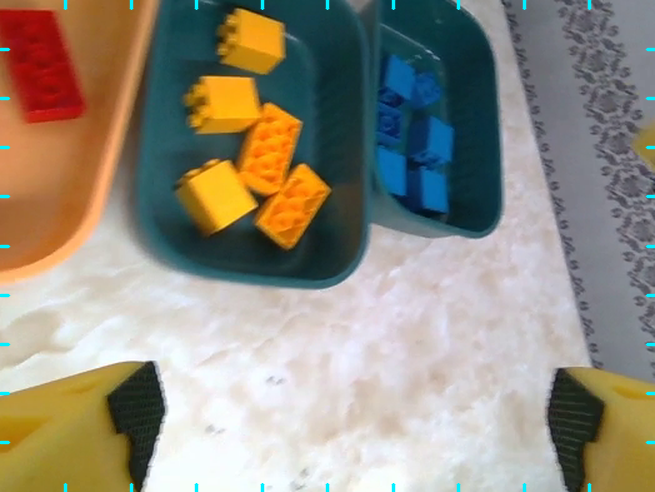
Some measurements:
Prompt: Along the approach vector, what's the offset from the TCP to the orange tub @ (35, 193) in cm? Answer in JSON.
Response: {"answer_cm": 19.6}

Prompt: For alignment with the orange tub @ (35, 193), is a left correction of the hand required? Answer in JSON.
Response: {"answer": true}

